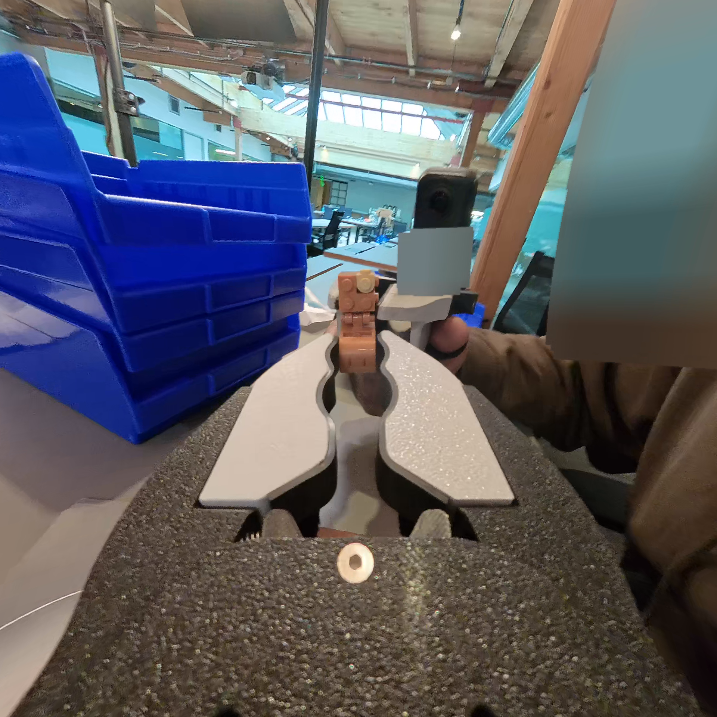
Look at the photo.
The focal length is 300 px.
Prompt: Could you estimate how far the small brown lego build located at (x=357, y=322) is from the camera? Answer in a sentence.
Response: Its depth is about 13.3cm.

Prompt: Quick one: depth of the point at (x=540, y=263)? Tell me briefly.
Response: Approximately 150.1cm.

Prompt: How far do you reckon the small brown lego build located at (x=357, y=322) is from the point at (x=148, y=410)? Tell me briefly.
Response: Looks like 17.8cm.

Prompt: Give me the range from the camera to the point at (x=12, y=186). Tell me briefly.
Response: Roughly 16.7cm.

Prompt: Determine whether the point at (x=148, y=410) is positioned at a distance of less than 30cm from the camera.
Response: Yep

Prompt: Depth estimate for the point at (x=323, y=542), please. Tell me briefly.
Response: Close to 5.3cm.

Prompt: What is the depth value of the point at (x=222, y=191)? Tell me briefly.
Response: About 34.9cm from the camera.

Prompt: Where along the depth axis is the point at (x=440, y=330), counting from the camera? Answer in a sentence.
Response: It's 19.5cm away.

